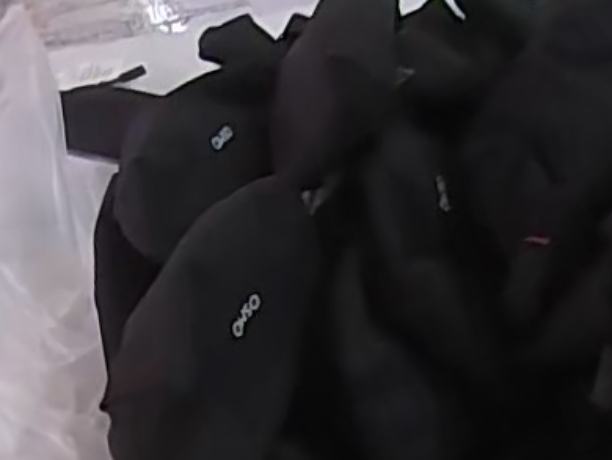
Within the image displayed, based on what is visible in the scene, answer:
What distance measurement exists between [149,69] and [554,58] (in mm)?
391

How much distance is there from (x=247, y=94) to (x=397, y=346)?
0.216 meters

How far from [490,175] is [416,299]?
7.8 cm

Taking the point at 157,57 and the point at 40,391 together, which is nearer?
the point at 40,391

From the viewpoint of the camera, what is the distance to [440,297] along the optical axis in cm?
44.6

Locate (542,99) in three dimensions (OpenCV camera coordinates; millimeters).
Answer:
(117, -65, 480)

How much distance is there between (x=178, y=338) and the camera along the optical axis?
40.6 cm

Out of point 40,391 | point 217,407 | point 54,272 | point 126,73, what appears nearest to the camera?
point 217,407

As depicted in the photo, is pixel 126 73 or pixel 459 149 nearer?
pixel 459 149

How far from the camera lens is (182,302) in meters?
0.412

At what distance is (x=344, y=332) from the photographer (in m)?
0.440

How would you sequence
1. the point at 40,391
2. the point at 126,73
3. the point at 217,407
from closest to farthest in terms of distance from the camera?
the point at 217,407 → the point at 40,391 → the point at 126,73

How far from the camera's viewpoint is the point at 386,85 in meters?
0.504

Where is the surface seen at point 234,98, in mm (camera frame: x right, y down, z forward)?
(-45, -83, 582)

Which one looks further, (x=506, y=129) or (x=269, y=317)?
(x=506, y=129)

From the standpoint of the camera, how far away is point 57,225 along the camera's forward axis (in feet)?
1.866

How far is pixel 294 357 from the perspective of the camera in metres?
0.433

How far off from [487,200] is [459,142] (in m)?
0.039

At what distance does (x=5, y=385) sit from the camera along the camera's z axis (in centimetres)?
45.4

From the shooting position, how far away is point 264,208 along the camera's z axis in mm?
458

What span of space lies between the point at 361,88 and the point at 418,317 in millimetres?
126

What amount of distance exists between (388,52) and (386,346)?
0.173m

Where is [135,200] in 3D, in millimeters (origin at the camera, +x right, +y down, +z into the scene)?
(-89, -16, 482)
